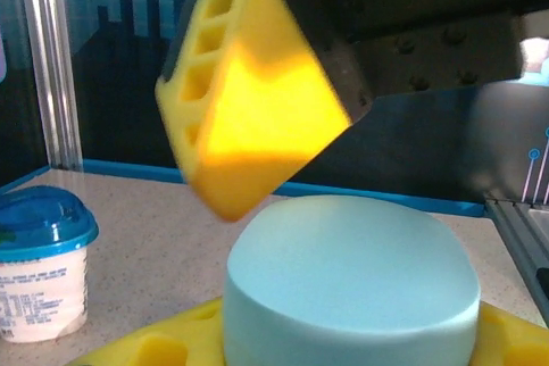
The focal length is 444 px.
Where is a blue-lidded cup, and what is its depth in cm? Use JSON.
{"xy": [30, 260], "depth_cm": 33.5}
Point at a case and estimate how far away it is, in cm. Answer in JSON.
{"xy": [354, 300], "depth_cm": 5.9}
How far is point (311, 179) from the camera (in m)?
0.76
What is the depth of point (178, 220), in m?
0.59
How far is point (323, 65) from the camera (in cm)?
13.2
